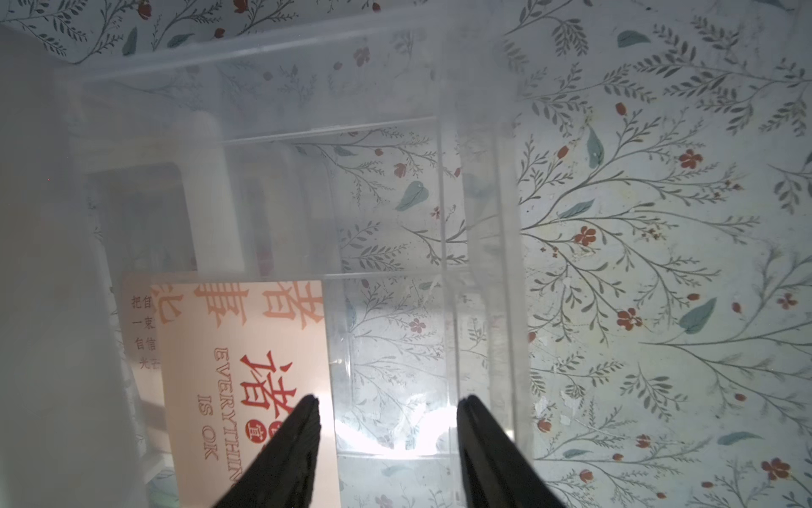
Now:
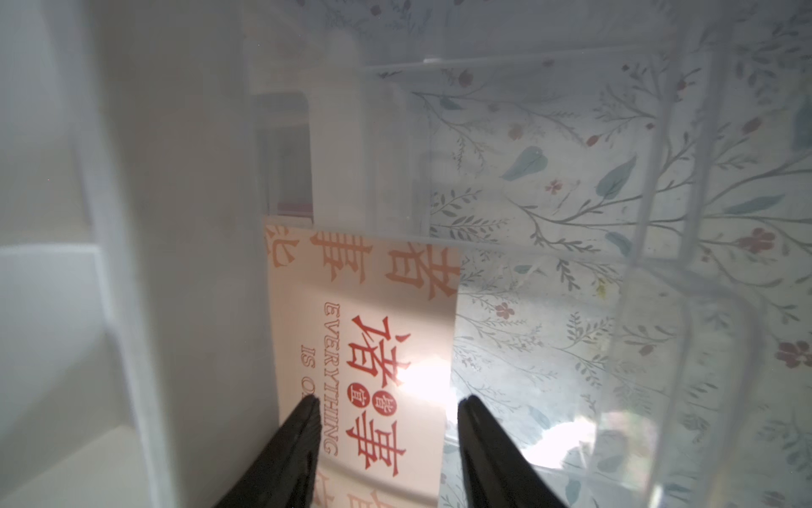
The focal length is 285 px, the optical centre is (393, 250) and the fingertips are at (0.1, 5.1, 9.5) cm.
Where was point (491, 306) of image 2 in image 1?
[405, 323]
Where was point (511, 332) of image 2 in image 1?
[426, 343]
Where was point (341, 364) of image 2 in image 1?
[236, 405]
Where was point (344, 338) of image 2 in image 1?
[236, 379]
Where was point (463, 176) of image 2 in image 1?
[363, 211]
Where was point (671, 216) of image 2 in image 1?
[526, 224]
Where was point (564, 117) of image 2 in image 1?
[435, 156]
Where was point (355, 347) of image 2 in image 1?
[247, 385]
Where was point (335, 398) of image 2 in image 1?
[235, 440]
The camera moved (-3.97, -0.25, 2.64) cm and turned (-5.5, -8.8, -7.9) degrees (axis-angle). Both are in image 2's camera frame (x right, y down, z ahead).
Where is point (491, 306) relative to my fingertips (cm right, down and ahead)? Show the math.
In image 1: (405, 323)
Lens distortion: small
Corrected for the turn = (405, 323) rotated by (5.5, 8.8, 7.9) degrees = (440, 299)
Parallax in x = 440 - 491 = -51 px
Pixels from centre = 440 - 393 = 47 px
Depth = (focal length * move right - pixels from centre * move ahead) / parallax = (285 * (-3.97) - 47 * 2.64) / (-51) = (-1131.45 - 124.08) / (-51) = -1255.53 / (-51) = 24.6 cm
Right of the camera ~ 8.4 cm
Down from the camera ~ 4.5 cm
Offset = (right, down, depth) - fingertips = (8.4, 4.5, 24.6) - (0.1, 5.1, 9.5) = (8.3, -0.6, 15.1) cm
Would the fingertips close on that exact spot? no
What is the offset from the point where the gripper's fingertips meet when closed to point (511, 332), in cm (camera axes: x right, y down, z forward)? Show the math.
In image 1: (426, 343)
Lens distortion: small
Corrected for the turn = (426, 343) rotated by (5.5, 8.8, 7.9) degrees = (458, 322)
Parallax in x = 458 - 511 = -53 px
Pixels from centre = 458 - 393 = 65 px
Depth = (focal length * move right - pixels from centre * move ahead) / parallax = (285 * (-3.97) - 65 * 2.64) / (-53) = (-1131.45 - 171.6) / (-53) = -1303.05 / (-53) = 24.6 cm
Right of the camera ~ 10.2 cm
Down from the camera ~ 6.6 cm
Offset = (right, down, depth) - fingertips = (10.2, 6.6, 24.6) - (0.1, 5.1, 9.5) = (10.1, 1.5, 15.1) cm
Would the fingertips close on that exact spot? no
